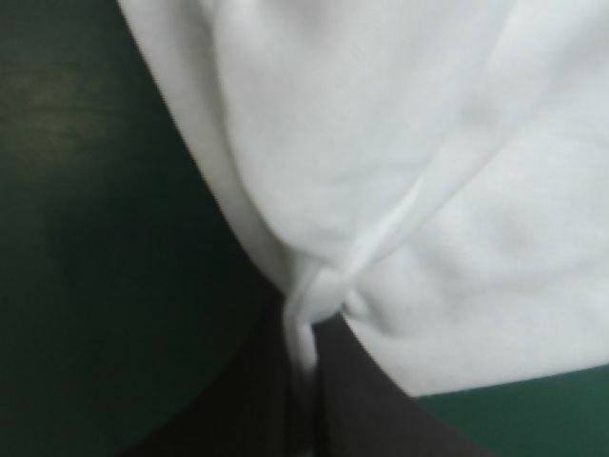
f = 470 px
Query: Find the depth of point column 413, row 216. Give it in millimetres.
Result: 117 mm
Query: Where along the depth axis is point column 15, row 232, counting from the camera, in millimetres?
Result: 103 mm
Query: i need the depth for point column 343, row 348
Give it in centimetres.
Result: 8.9 cm
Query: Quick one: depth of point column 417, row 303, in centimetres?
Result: 12.3 cm
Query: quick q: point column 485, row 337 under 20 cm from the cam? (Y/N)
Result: Y
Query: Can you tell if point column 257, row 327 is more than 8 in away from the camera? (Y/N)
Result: N
